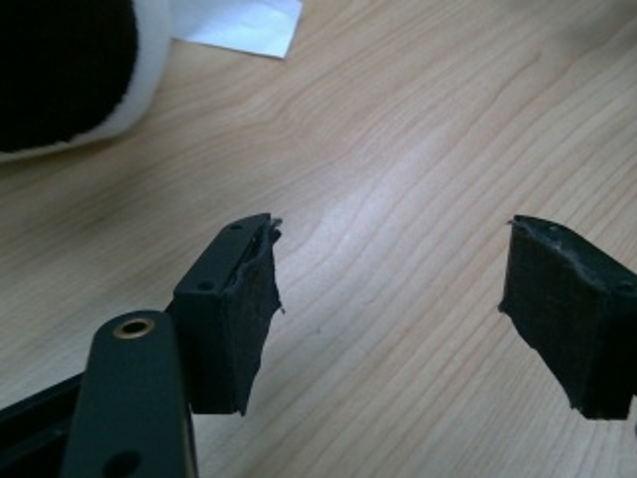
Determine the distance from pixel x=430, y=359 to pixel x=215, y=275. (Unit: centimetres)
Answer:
9.3 centimetres.
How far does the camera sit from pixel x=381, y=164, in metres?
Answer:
0.175 metres.
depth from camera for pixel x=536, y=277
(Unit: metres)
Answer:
0.084 metres.
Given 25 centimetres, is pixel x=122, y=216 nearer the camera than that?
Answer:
Yes.
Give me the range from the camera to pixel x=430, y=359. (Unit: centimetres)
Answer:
14.2 centimetres.
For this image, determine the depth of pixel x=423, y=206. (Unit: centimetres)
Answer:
16.8 centimetres.
